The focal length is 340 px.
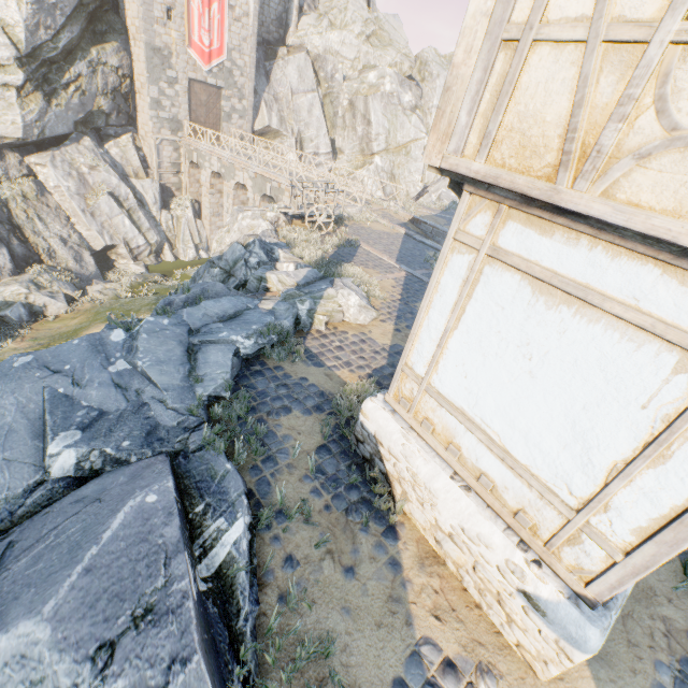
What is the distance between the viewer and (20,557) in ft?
8.64

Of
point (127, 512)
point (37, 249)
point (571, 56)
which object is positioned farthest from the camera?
point (37, 249)

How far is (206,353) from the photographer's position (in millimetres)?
6168

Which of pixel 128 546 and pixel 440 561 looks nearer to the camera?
pixel 128 546

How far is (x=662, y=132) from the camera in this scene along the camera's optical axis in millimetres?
2145

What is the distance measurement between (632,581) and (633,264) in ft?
8.49

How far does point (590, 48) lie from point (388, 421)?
4014 mm

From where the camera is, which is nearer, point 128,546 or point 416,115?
point 128,546

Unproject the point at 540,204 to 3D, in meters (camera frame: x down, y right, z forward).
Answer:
(-1.16, 1.63, 2.86)

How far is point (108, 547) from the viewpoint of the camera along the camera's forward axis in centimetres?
250

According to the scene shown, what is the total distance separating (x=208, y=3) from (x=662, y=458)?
34915mm

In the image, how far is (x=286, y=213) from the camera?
590 inches

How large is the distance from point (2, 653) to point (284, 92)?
40138 mm

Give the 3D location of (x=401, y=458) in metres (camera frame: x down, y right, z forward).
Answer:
(1.51, 0.76, 4.55)

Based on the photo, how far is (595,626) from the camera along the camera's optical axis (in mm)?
3057

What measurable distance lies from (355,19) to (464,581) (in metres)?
45.7

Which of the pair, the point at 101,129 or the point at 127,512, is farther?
the point at 101,129

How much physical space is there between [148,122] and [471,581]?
3271 centimetres

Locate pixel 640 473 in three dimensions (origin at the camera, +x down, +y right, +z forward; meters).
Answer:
(1.02, 2.34, 2.72)

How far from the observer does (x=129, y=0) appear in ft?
73.3

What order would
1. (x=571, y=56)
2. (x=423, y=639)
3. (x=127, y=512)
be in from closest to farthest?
(x=571, y=56) < (x=127, y=512) < (x=423, y=639)

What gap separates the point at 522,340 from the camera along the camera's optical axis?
327cm

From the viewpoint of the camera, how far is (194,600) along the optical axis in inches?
104
